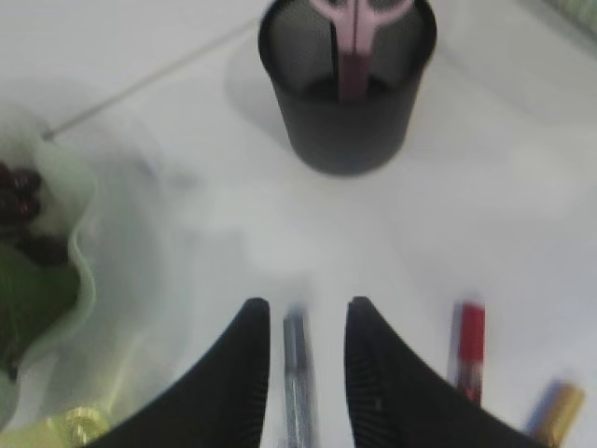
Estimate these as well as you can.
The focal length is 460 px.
Prompt: Does the silver glue pen near [296, 373] or the surface at [236, 65] sit farther from the camera?
Response: That would be the surface at [236, 65].

Prompt: Does the surface at [187, 343] or the surface at [358, 105] sit farther from the camera?
Response: That would be the surface at [187, 343].

Prompt: Tell me the distance from the viewpoint to the surface at [118, 392]. (in centimetres)
Response: Roughly 28.0 cm.

Prompt: The surface at [236, 65] from the silver glue pen near [296, 373], distance? (in centimetres)
Response: Roughly 20.7 cm.

Prompt: How much is the distance from the surface at [187, 343] to the surface at [358, 105]? (in centimetres)
Response: I get 17.6 cm.

Prompt: Looking at this photo, what's the depth of the surface at [576, 349]? (in centimetres)
Response: 25.6 cm or so.

